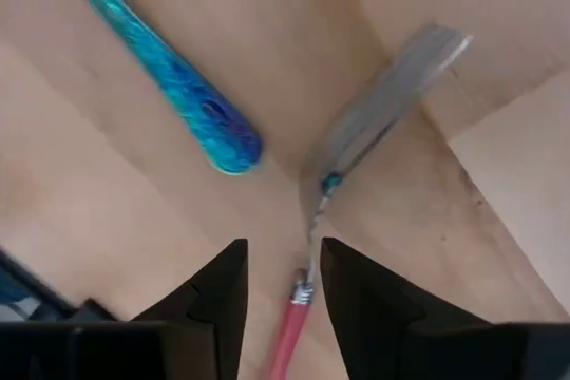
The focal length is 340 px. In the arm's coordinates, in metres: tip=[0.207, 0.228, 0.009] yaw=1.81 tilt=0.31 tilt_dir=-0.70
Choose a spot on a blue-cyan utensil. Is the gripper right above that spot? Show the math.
Blue-cyan utensil: at (229, 138)
Going straight down, the gripper lands at: (296, 225)
Gap right in the picture ≈ -0.022 m
Gap up in the picture ≈ 0.031 m
Picture right, in the arm's axes = (cos(yaw), sin(yaw)) = (cos(1.81), sin(1.81)) = (-0.237, 0.972)
Picture up, in the arm's axes = (-sin(yaw), cos(yaw)) = (-0.972, -0.237)
Move = gap right * picture right + gap up * picture up = -0.022 * (-0.237, 0.972) + 0.031 * (-0.972, -0.237) = (-0.025, -0.029) m
New position = tip + move = (0.207, 0.228) + (-0.025, -0.029) = (0.182, 0.199) m
Distance to move = sqrt((-0.025)^2 + (-0.029)^2) = 0.038 m
Lined up (within 0.02 m)? 0.038 >= 0.02, so no
